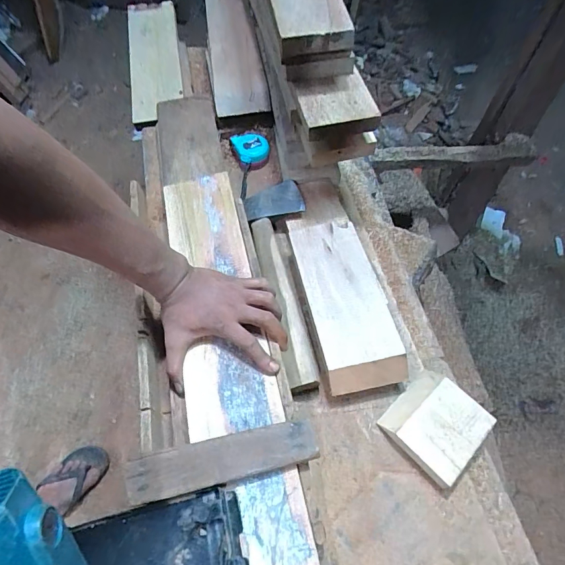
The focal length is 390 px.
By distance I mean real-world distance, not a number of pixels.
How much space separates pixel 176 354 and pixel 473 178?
3.543 feet

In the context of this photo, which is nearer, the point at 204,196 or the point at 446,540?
the point at 446,540

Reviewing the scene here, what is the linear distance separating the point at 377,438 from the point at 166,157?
22.90 inches

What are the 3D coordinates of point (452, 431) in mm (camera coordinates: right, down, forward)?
(210, 183, 484)

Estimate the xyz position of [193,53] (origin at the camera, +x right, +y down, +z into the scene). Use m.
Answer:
(-0.236, -0.607, 1.038)

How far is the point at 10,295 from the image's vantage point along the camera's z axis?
132.4cm

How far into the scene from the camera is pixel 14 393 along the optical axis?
3.890ft

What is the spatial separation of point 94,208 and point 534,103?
3.705 ft

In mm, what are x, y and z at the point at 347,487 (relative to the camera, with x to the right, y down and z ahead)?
(78, 248, 474)

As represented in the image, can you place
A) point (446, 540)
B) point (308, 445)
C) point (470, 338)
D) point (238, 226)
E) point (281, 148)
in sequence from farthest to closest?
point (470, 338) → point (281, 148) → point (238, 226) → point (446, 540) → point (308, 445)

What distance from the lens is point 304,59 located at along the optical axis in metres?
0.611

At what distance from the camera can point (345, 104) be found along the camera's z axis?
58.3 centimetres

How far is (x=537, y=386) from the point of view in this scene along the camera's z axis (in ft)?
4.636

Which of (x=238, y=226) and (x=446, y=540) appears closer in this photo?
(x=446, y=540)

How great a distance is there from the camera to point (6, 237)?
4.573 feet

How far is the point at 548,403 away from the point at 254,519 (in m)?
1.407

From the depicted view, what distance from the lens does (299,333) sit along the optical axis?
0.555 meters

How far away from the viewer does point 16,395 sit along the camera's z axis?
1184mm

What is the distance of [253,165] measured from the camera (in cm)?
77.4

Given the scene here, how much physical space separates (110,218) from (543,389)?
5.166ft

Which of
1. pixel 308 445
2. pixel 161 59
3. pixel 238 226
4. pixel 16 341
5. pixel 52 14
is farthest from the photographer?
pixel 52 14

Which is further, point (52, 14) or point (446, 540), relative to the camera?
point (52, 14)

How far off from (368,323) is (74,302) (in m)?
1.135
